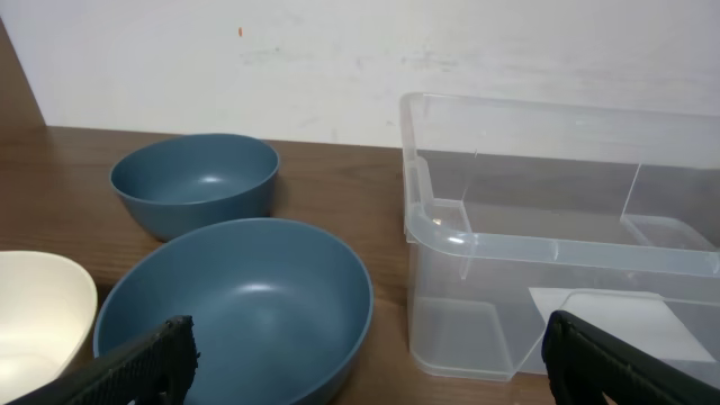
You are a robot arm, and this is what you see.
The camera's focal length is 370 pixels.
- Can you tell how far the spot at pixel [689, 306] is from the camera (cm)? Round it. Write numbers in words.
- Twenty centimetres
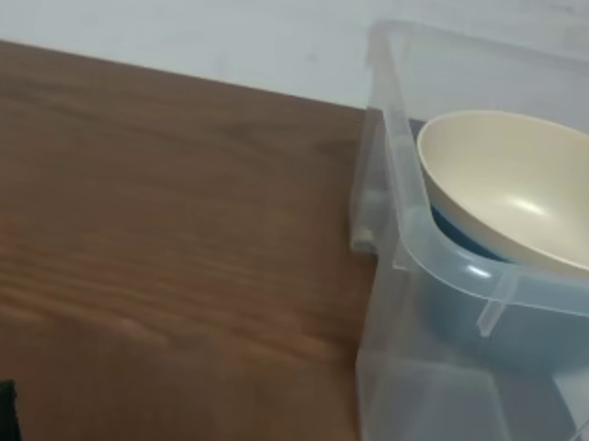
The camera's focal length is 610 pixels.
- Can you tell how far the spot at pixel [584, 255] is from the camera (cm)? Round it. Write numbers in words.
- Thirty-eight centimetres
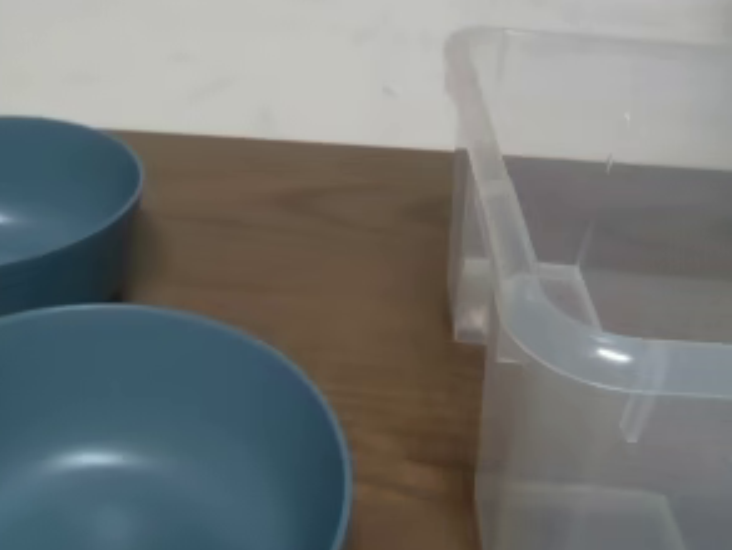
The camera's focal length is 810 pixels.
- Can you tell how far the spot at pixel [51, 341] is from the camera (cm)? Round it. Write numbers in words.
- Thirty centimetres
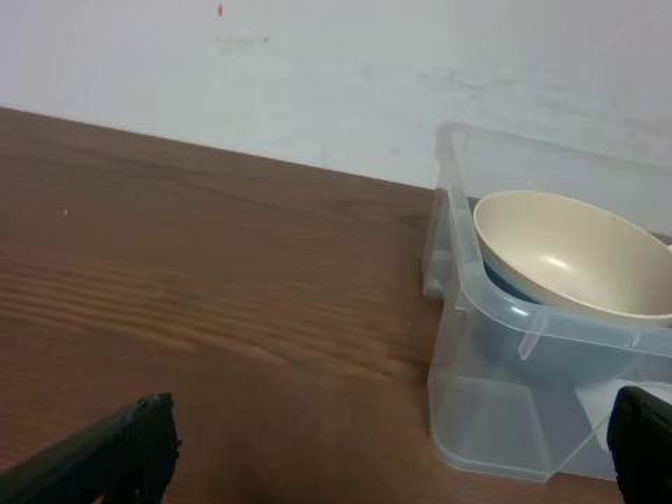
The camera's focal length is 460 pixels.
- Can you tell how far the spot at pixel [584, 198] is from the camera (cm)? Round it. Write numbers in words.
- Forty-one centimetres
